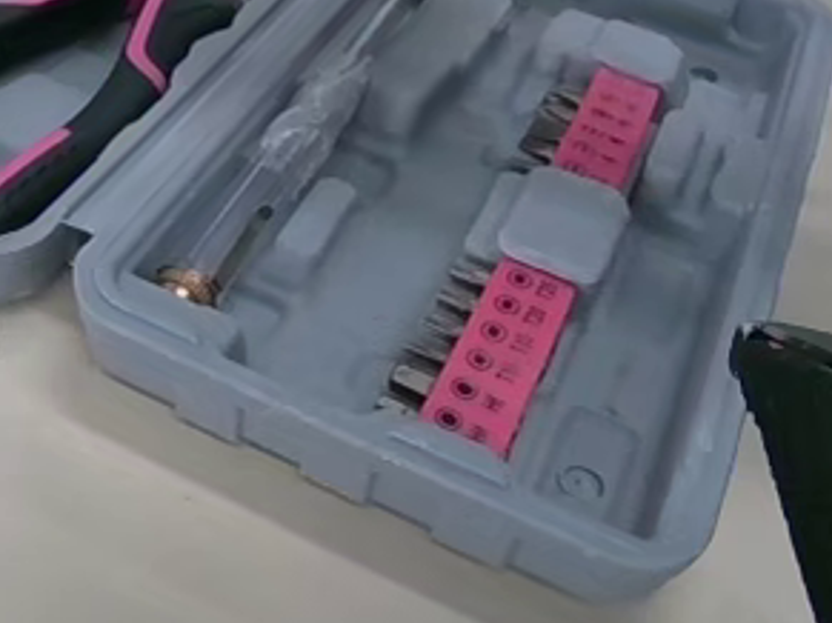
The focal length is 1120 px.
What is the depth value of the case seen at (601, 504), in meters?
Approx. 0.19 m
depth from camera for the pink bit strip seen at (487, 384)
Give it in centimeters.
Approx. 20 cm
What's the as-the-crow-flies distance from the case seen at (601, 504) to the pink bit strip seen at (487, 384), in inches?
Approx. 1 in
